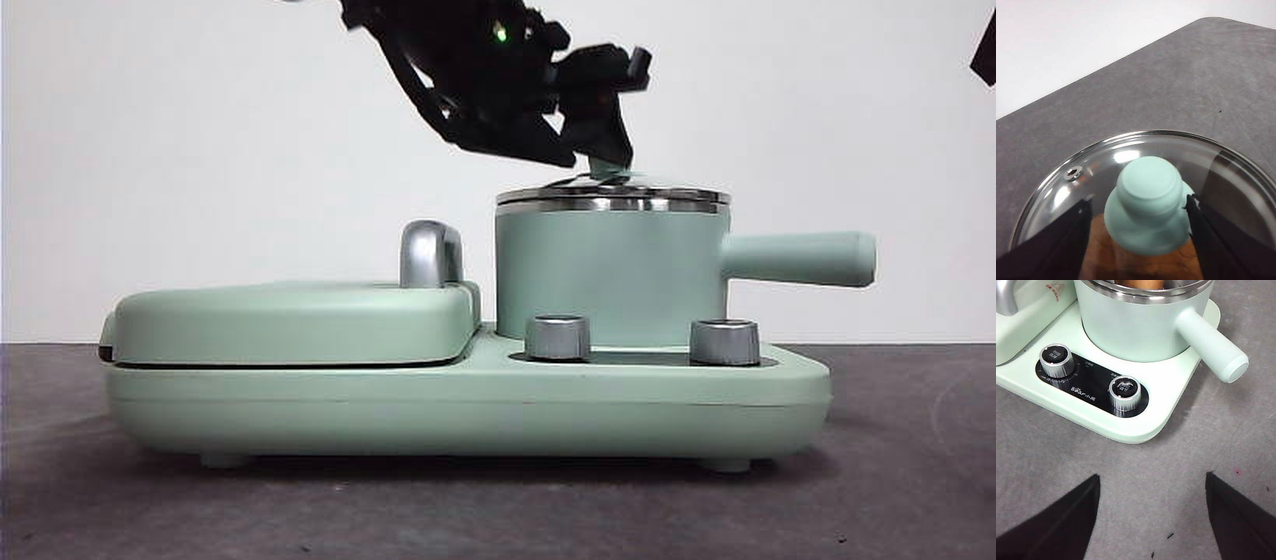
**If the hand keeps moving straight where it points, how far until the fingertips are level with the steamer located at column 1136, row 327? Roughly is fine. Tell me briefly.**
Looks like 180 millimeters.

**What's the tool-frame vertical offset between the gripper's line and the steamer located at column 1136, row 327? Roughly is fine. Tell me briefly.**
Offset is 62 millimeters up.

**With respect to the gripper, is the steamer located at column 1136, row 327 located on the left or on the right? Tell me briefly.**
Left, judging by the image.

